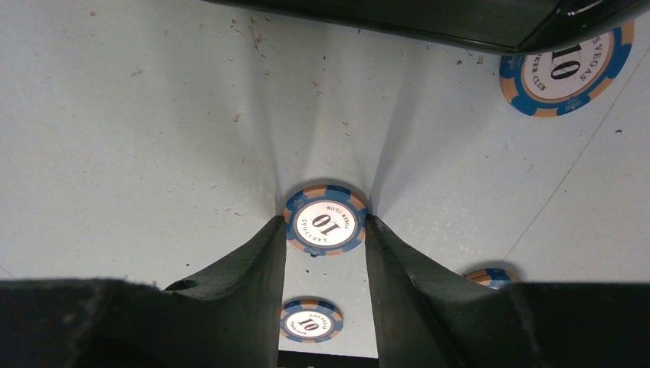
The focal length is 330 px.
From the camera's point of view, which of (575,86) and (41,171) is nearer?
(575,86)

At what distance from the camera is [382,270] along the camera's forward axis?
9.8 cm

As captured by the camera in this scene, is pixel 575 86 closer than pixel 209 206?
Yes

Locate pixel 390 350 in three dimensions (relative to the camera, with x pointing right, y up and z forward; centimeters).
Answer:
(1.7, -4.4, 8.7)

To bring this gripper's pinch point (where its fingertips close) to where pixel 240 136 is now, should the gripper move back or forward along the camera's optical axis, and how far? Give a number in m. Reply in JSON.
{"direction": "back", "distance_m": 0.023}

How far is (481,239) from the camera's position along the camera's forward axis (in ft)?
0.52

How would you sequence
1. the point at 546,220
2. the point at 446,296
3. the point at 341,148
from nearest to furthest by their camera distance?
the point at 446,296 → the point at 341,148 → the point at 546,220

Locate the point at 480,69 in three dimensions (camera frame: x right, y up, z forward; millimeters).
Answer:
(52, 40, 112)

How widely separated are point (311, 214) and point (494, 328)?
0.354 ft

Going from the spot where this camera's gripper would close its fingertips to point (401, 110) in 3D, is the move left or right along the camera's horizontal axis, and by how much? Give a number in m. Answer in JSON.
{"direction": "right", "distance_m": 0.027}

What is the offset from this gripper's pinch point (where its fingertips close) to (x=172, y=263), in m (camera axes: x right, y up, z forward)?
(-0.078, -0.022, 0.017)

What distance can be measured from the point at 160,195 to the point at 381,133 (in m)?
0.10

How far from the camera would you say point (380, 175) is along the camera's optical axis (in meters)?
0.14

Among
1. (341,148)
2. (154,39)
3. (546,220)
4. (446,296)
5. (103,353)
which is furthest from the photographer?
(546,220)

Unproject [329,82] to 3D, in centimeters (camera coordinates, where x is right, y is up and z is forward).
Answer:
(0.1, 3.6, 11.5)

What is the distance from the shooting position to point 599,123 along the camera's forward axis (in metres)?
0.12

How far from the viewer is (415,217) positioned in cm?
15.0

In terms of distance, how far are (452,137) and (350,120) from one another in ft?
0.13

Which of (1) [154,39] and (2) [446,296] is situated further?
(1) [154,39]

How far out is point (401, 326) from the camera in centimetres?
7.5

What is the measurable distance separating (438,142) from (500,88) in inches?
1.11

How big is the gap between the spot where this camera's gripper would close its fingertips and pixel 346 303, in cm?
6.2

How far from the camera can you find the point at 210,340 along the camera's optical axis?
0.06 metres

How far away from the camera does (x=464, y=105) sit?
0.392 ft

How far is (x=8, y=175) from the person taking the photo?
13.6cm

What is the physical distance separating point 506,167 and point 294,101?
9.0 centimetres

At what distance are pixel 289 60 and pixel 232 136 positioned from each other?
3.7 centimetres
